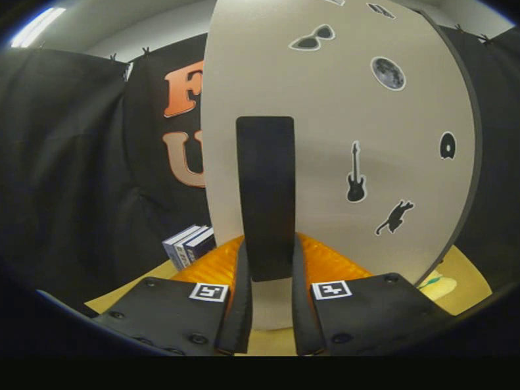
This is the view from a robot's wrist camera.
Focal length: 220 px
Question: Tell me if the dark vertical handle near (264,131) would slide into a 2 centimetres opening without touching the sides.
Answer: No

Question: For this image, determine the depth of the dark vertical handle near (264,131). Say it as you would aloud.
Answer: Eleven centimetres

